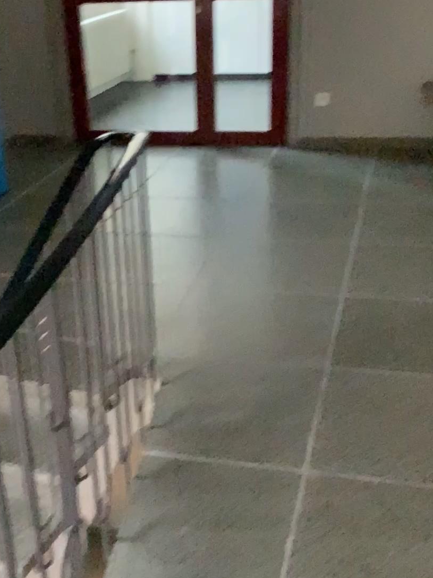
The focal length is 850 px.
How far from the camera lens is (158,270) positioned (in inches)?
162

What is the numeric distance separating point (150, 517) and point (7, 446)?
717 millimetres

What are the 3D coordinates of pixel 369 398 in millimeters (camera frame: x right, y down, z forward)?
(528, 379, 2960)

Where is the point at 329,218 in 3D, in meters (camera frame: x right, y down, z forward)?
(0.62, -0.39, 4.76)

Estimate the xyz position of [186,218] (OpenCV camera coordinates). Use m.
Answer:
(-0.17, -0.40, 4.85)

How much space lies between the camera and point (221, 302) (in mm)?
3725

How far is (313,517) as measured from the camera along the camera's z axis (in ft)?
7.80

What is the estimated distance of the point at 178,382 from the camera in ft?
10.2

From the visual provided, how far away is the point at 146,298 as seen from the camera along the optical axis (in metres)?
3.33

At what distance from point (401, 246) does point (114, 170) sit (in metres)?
1.93

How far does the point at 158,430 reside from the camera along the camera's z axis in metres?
2.83

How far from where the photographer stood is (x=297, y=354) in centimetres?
327

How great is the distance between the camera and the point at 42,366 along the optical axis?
8.95 feet

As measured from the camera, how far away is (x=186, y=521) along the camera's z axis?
7.80ft
